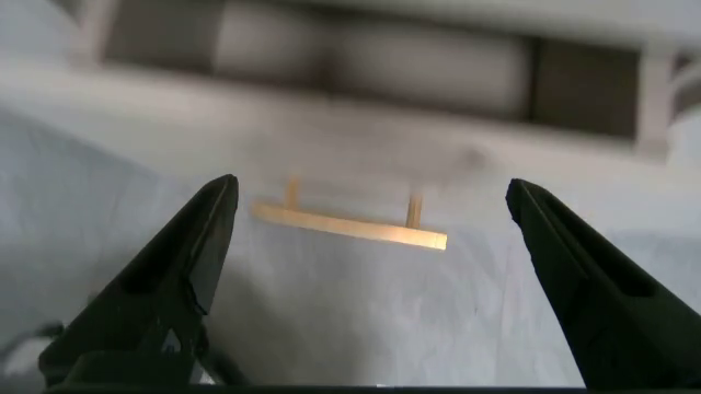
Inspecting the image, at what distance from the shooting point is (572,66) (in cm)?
27.7

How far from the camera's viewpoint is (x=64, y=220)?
0.695 metres

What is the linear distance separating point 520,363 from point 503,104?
1.750ft

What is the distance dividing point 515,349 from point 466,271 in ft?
0.553

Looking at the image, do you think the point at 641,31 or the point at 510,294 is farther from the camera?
the point at 510,294

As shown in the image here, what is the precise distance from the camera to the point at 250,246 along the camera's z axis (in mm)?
683

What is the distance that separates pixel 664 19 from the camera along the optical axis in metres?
0.173

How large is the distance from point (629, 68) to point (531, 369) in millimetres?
620

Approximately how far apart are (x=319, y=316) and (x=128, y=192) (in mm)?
444

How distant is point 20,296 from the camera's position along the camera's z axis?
26.98 inches

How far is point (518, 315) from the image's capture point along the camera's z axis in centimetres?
66.7

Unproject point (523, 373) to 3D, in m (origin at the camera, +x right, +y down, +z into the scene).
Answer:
(0.321, 0.330, 0.663)

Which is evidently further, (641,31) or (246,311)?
(246,311)

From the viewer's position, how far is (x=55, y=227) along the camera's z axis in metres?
0.695

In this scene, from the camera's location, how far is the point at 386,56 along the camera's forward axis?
363 mm

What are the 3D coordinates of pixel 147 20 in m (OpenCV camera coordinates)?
(-0.143, -0.124, 0.249)

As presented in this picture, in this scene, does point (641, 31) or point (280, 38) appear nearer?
point (641, 31)

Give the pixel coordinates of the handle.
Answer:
(351, 228)
